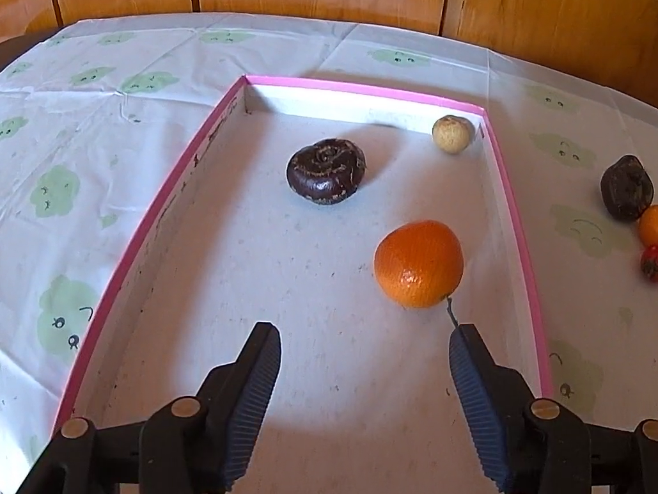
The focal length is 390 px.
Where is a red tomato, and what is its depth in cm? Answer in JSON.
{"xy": [655, 262], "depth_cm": 20.8}
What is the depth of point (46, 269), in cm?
18.0
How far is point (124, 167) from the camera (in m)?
0.242
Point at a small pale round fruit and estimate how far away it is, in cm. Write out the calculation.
Position in the image: (453, 132)
Edge pixels: (432, 134), (472, 134)
Size in the image = 472 - 432 = 40 px
Physical size ≈ 2.8 cm
Depth = focal length * physical size / size in the image = 390 * 2.8 / 40 = 27.3 cm
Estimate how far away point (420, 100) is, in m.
0.275
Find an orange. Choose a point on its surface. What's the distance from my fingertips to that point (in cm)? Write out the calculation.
Where the fingertips would meet: pixel (362, 329), depth ≈ 13.1 cm
Orange: pixel (417, 265), depth ≈ 16.4 cm
Forward = object depth - fingertip depth = 16.4 - 13.1 = 3.3 cm
Right of the fingertips ≈ 2.3 cm
Down from the fingertips ≈ -1.9 cm
Distance = sqrt(forward^2 + right^2 + down^2) = sqrt(3.3^2 + 2.3^2 + (-1.9)^2) = 4.4 cm
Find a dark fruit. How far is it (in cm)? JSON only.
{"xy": [627, 189], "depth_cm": 24.5}
